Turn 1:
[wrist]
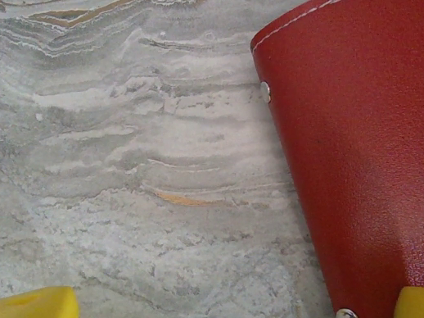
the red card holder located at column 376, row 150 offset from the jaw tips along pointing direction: 1.6 centimetres.
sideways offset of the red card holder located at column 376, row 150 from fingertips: Right 3.9 centimetres.
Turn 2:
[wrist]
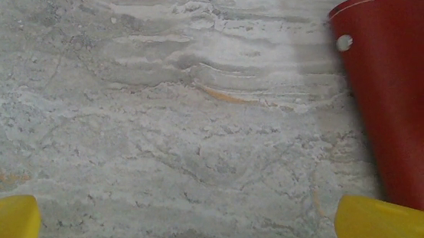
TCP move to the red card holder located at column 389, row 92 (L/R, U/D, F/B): Right 7.8 centimetres / up 2.5 centimetres / forward 3.7 centimetres.
